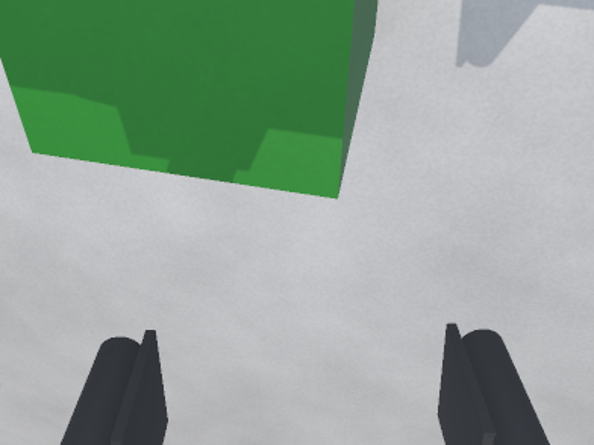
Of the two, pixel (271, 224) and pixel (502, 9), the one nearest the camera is pixel (502, 9).
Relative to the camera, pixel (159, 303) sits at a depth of 0.18 meters.
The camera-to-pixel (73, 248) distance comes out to 0.17 meters.
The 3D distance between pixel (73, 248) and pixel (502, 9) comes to 0.12 meters.
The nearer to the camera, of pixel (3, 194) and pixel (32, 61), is pixel (32, 61).
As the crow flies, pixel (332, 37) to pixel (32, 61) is 0.04 meters.
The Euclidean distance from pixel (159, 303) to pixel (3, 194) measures 0.05 meters.
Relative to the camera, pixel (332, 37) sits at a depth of 0.07 meters.
